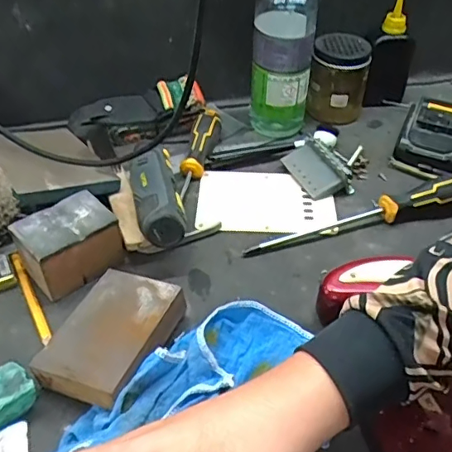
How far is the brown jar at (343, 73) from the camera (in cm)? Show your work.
Opposite edges: (345, 33), (333, 125)
Actual size parallel to the image plane: about 11.6 cm
Size in the image = sqrt((345 - 333)^2 + (125 - 33)^2) = 93 px
Focal length: about 530 px
Depth = focal length * actual size / size in the image = 530 * 11.6 / 93 = 66.1 cm
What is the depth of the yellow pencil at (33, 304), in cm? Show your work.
Opposite edges: (13, 253), (48, 342)
Actual size parallel to the image plane: about 8.0 cm
Size in the image = sqrt((48 - 13)^2 + (342 - 253)^2) = 96 px
Depth = focal length * actual size / size in the image = 530 * 8.0 / 96 = 44.2 cm
